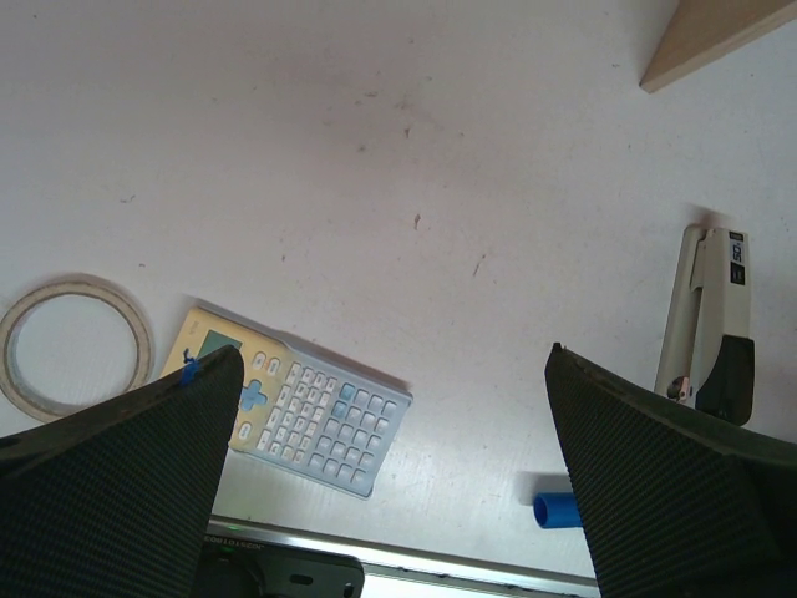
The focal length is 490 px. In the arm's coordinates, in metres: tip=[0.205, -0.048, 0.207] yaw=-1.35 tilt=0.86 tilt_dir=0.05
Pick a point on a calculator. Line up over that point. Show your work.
Calculator: pixel (316, 417)
Where the gripper would land: (341, 315)
Offset right in the picture ≈ -0.018 m
Offset up in the picture ≈ -0.069 m
Picture right, in the arm's axes = (cos(yaw), sin(yaw)) = (cos(-1.35), sin(-1.35)) = (0.219, -0.976)
Picture up, in the arm's axes = (-sin(yaw), cos(yaw)) = (0.976, 0.219)
Move = offset right × picture right + offset up × picture up = -0.018 × (0.219, -0.976) + (-0.069) × (0.976, 0.219) = (-0.071, 0.002) m
Goal = tip + move = (0.205, -0.048) + (-0.071, 0.002) = (0.134, -0.046) m
Distance to move = √((-0.071)² + 0.002²) = 0.071 m
Lined up already (within 0.02 m)? 0.071 ≥ 0.02, so no
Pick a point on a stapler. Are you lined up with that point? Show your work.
Stapler: pixel (706, 364)
Where the gripper would land: (341, 315)
Offset right in the picture ≈ 0.259 m
Offset up in the picture ≈ -0.036 m
Picture right, in the arm's axes = (cos(yaw), sin(yaw)) = (cos(-1.35), sin(-1.35)) = (0.219, -0.976)
Picture up, in the arm's axes = (-sin(yaw), cos(yaw)) = (0.976, 0.219)
Move = offset right × picture right + offset up × picture up = 0.259 × (0.219, -0.976) + (-0.036) × (0.976, 0.219) = (0.022, -0.261) m
Goal = tip + move = (0.205, -0.048) + (0.022, -0.261) = (0.227, -0.309) m
Distance to move = √(0.022² + (-0.261)²) = 0.262 m
Lined up (within 0.02 m)? 0.262 ≥ 0.02, so no
